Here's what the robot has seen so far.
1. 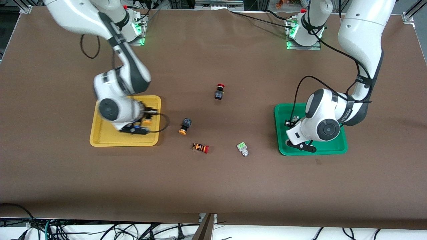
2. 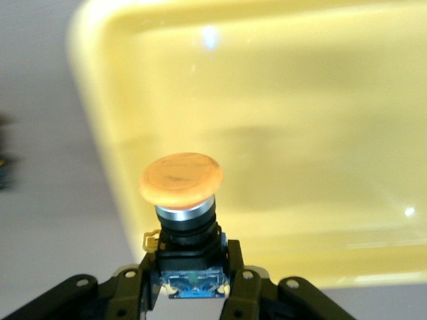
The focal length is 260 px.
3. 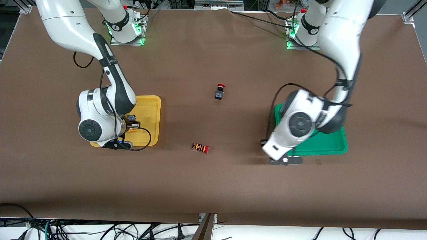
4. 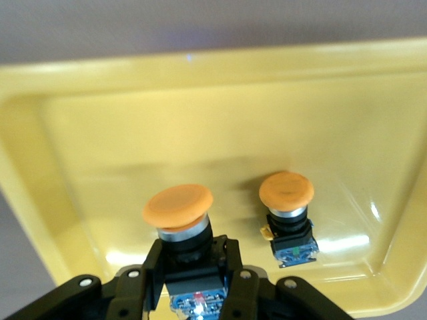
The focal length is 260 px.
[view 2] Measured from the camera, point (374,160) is 8.7 inches away.
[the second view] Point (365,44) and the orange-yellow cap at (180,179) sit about 6.5 inches from each other.
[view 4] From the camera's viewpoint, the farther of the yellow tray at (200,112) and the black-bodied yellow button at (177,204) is the yellow tray.
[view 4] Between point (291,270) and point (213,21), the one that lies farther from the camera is point (291,270).
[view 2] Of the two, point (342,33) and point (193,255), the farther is point (342,33).
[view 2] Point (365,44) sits 7.1 inches from the camera.
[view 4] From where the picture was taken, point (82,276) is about 4.4 inches away.
